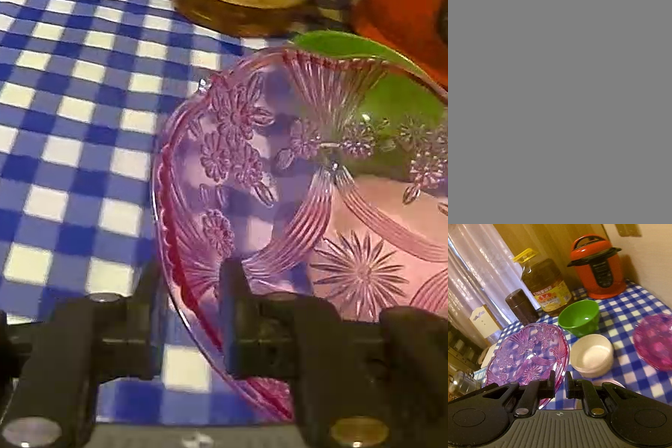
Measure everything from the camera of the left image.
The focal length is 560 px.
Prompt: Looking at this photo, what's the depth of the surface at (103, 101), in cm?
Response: 47.9 cm

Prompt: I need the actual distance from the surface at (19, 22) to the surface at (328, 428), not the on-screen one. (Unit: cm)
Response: 56.2 cm

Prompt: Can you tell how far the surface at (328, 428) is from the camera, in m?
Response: 0.066 m

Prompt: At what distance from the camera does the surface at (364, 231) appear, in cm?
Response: 21.9 cm

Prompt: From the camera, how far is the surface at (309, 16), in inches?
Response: 26.3 in

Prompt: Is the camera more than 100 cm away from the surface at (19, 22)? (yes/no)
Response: no

